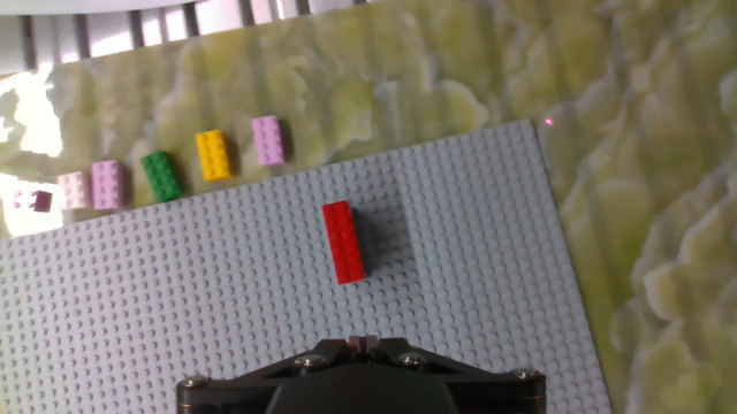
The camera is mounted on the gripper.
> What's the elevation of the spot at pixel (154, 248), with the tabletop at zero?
0.0 centimetres
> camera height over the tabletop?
33.8 centimetres
